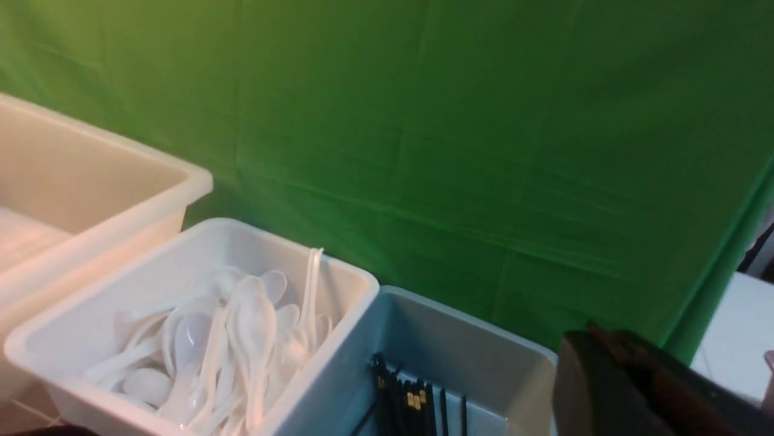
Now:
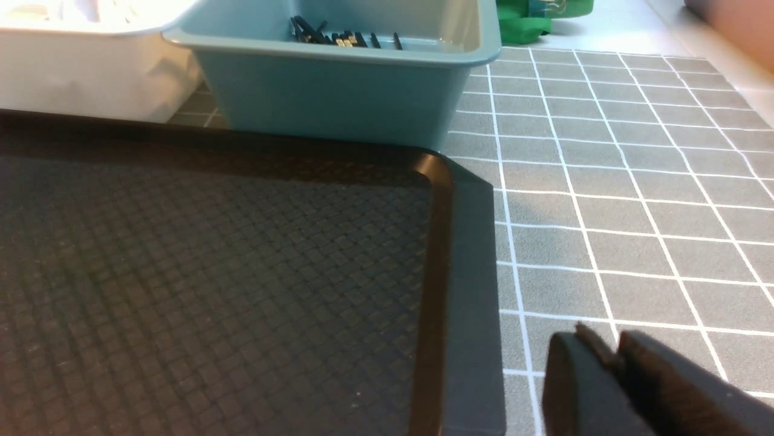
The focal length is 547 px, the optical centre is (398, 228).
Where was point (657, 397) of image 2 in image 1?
on the gripper
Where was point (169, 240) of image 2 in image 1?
out of view
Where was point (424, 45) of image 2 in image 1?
[489, 421]
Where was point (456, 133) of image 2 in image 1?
out of view
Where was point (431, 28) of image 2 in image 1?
[502, 401]
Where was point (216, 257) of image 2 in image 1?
out of view
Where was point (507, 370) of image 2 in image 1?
out of view
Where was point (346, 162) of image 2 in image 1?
out of view
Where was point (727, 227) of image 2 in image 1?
out of view
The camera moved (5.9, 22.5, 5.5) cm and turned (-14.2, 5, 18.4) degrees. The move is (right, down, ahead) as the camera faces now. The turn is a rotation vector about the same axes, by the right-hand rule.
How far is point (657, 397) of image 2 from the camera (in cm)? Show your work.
In image 1: it moves with the camera, so can't triangulate
Estimated depth ≈ 9.2 cm
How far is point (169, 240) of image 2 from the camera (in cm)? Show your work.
In image 1: out of view, so can't triangulate
Estimated depth ≈ 34.3 cm
